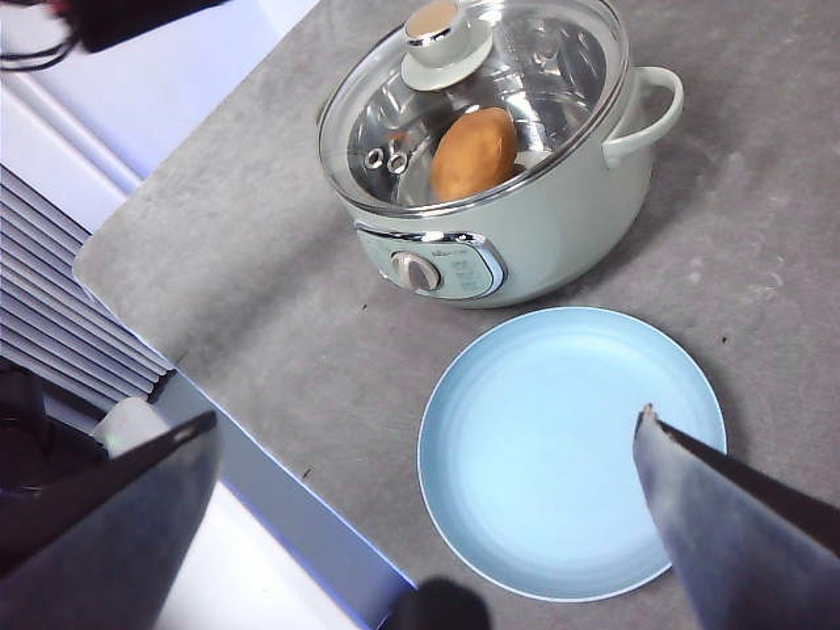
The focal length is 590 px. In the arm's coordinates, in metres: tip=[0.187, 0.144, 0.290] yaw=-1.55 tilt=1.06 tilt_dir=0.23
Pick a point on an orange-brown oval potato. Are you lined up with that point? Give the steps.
Orange-brown oval potato: at (475, 152)
Going straight down, the gripper lands: below the image
Gap right in the image ≈ -0.023 m
Gap up in the image ≈ 0.309 m
Image right, in the arm's axes = (cos(yaw), sin(yaw)) = (cos(-1.55), sin(-1.55)) = (0.021, -1.000)
Image up, in the arm's axes = (-sin(yaw), cos(yaw)) = (1.000, 0.021)
Move = gap right × image right + gap up × image up = -0.023 × (0.021, -1.000) + 0.309 × (1.000, 0.021) = (0.309, 0.029) m
Goal = tip + move = (0.187, 0.144) + (0.309, 0.029) = (0.496, 0.173) m
Distance to move = √(0.309² + 0.029²) = 0.310 m
Lined up (within 0.02 m)? 0.310 ≥ 0.02, so no
